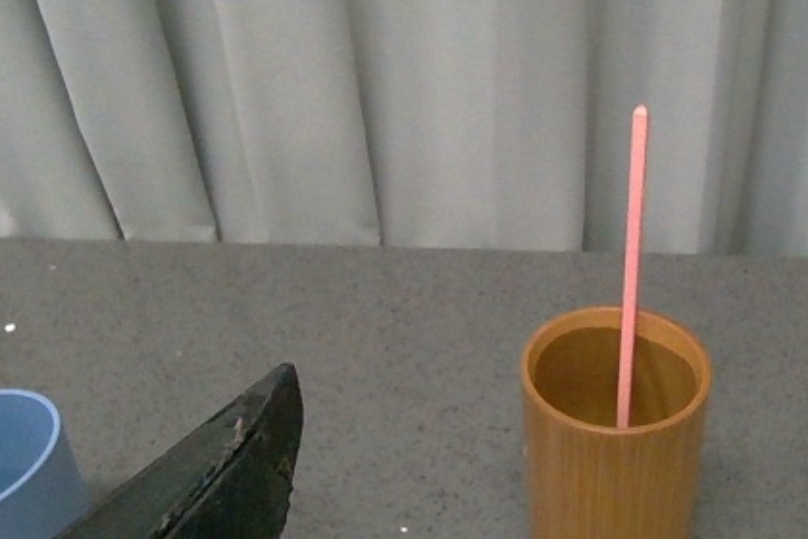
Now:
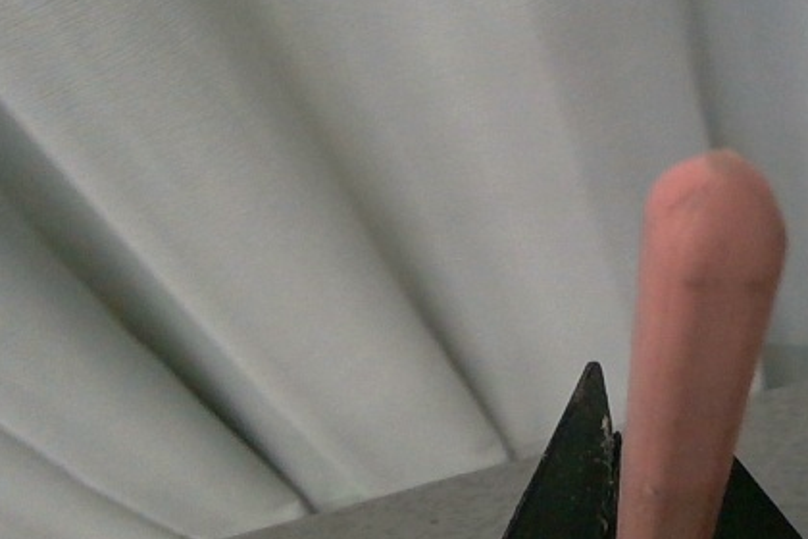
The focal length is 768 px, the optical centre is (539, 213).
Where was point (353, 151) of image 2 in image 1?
out of view
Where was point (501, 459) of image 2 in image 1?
[375, 241]
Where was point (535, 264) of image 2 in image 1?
[449, 73]
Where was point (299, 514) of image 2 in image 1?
[210, 239]
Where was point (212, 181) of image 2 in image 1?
out of view
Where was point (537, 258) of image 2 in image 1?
[451, 68]
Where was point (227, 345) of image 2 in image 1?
[229, 39]
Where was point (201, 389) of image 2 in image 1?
[186, 98]
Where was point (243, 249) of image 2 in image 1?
out of view
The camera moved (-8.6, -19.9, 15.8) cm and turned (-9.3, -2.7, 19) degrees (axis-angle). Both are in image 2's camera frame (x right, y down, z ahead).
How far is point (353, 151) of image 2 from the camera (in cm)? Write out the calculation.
Match in image 1: out of view, so can't triangulate
Depth by eye ≈ 35.9 cm
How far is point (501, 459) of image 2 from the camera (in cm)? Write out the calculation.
Match in image 1: (375, 241)
Lens distortion: small
Without the rotation = (375, 241) rotated by (9.3, 2.7, -19) degrees = (409, 164)
Shift in y = 164 − 459 = -295 px
Pixels from centre = 164 − 213 = -49 px
Depth = (focal length × move down − pixels from centre × move ahead) ÷ shift = (768 × (-19.9) − (-49) × 15.8) ÷ (-295) = (-15283.2 − (-774.2)) ÷ (-295) = -14509 ÷ (-295) = 49.2 cm
